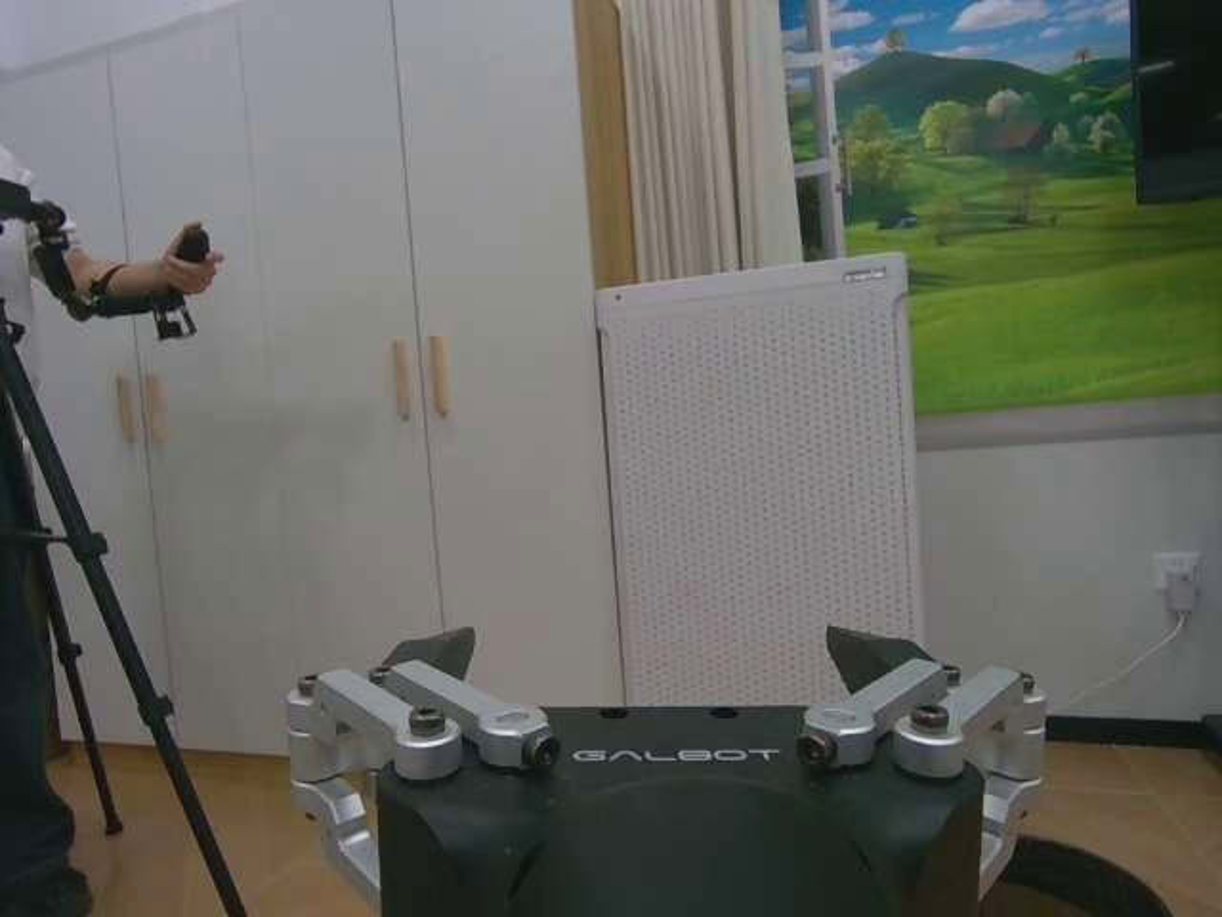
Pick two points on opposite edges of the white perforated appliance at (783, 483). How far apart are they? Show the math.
True span ≈ 53.9 cm
Edges: (611, 496), (916, 473)
Span in the image = √((916 - 611)² + (496 - 473)²) = 306 px
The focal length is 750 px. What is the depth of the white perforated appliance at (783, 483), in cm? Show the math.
Depth = focal length × true span / span in the image = 750 × 53.9 / 306 = 132.1 cm
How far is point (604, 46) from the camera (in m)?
1.59
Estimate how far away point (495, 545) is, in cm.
154.4
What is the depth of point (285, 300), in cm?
164.3
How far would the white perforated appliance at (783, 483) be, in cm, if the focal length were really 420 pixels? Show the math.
Depth = focal length × true span / span in the image = 420 × 53.9 / 306 = 74.0 cm
